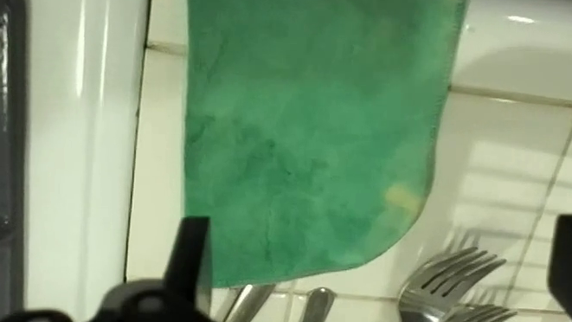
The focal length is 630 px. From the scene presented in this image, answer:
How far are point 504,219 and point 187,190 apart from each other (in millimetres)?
152

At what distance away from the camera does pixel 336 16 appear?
245 mm

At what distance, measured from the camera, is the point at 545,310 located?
33.7 centimetres

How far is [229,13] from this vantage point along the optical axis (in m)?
0.240

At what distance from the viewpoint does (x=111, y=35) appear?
9.57 inches

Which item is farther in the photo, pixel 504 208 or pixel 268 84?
pixel 504 208

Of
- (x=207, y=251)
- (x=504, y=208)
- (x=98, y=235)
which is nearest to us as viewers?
(x=207, y=251)

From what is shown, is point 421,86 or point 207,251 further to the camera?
point 421,86

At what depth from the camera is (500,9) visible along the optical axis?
0.857ft

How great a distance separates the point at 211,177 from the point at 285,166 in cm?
3.1

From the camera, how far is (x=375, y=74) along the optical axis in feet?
0.846

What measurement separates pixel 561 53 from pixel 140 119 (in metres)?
0.179

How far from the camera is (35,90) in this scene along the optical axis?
253 mm

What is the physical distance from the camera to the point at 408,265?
0.312m

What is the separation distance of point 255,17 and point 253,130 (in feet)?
0.152

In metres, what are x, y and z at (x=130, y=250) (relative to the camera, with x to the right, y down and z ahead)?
(-0.071, 0.041, 0.288)

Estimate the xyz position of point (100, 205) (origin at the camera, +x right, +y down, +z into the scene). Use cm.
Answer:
(-8.1, 1.9, 27.5)

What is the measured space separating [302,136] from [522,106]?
99 millimetres

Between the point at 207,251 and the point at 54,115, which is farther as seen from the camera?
the point at 54,115

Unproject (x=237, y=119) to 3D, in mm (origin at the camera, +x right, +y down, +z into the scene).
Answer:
(-20, -17, 258)

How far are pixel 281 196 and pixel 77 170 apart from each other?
8.8cm

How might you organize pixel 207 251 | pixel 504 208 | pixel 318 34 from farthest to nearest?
pixel 504 208 > pixel 318 34 > pixel 207 251

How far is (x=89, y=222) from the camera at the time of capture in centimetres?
27.9
